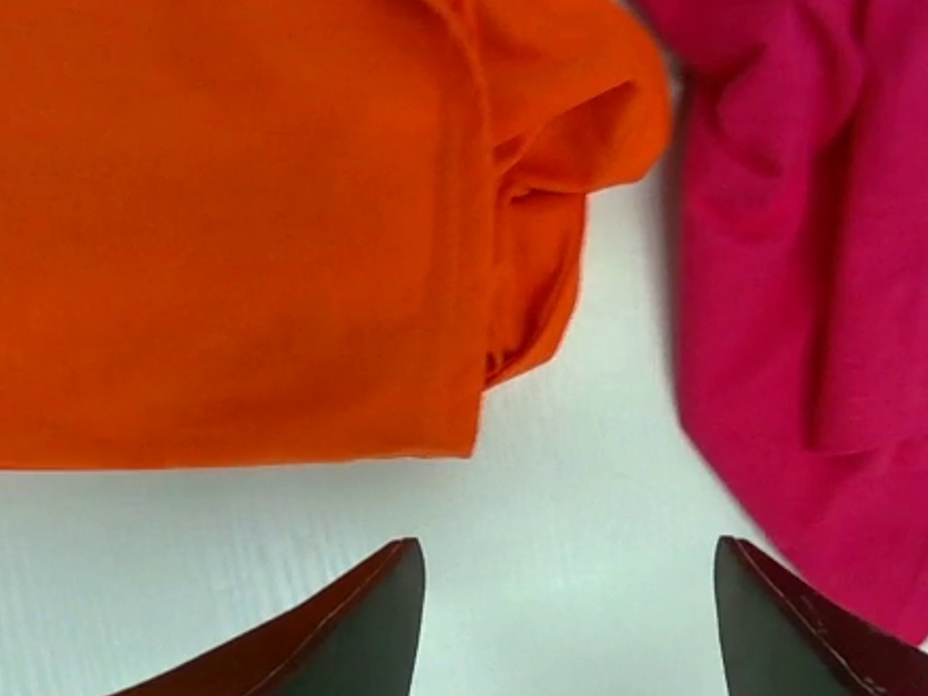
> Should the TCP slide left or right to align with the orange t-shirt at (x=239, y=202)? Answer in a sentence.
Compared with the jaws, the orange t-shirt at (x=239, y=202) is off to the left.
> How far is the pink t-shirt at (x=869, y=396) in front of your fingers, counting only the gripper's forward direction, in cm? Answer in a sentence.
The remaining forward travel before the fingers are even with the pink t-shirt at (x=869, y=396) is 13.1 cm.
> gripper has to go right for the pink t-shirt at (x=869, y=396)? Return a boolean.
True
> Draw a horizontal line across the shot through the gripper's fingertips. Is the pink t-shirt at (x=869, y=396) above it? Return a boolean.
True.
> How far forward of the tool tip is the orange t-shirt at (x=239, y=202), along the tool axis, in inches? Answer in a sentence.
Along where the gripper points, the separation between its tips and the orange t-shirt at (x=239, y=202) is 4.7 in.
